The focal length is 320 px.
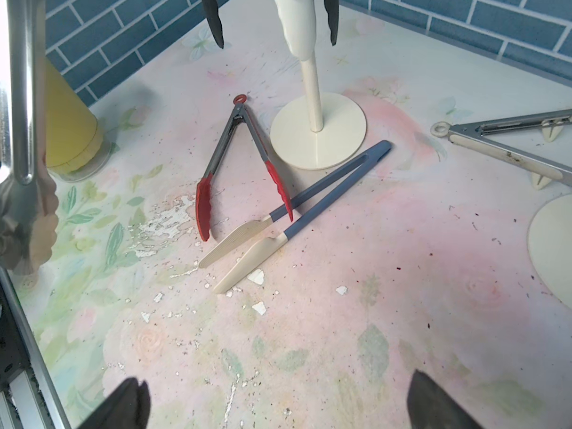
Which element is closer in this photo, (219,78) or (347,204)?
(347,204)

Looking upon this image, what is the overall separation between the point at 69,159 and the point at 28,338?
239mm

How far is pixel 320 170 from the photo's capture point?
1.474ft

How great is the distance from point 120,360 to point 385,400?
0.294 metres

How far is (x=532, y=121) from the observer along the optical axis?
0.408 metres

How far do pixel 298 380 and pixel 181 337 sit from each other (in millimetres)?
141

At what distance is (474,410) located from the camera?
303mm

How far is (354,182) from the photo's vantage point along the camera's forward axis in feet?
1.396

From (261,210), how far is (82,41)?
0.487 meters

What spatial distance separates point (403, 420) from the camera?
306 mm

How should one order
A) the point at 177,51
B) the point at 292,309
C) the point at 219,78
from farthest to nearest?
the point at 177,51 → the point at 219,78 → the point at 292,309

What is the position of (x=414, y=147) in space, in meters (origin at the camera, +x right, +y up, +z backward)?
(0.174, 0.085, -0.444)

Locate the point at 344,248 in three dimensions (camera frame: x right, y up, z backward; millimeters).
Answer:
(70, -38, -391)

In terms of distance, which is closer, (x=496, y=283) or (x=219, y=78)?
(x=496, y=283)

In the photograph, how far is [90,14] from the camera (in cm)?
56.2

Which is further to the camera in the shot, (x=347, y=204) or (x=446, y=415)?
(x=347, y=204)

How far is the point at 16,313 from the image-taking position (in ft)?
1.353

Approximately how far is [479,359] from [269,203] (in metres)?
0.278

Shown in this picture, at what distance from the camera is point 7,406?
0.359 metres

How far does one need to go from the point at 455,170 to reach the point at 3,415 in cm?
61.5

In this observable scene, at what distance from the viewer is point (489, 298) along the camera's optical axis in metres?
0.344

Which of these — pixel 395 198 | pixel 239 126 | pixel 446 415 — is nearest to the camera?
pixel 446 415

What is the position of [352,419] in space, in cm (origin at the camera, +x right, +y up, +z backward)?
(6.2, -18.2, -31.1)
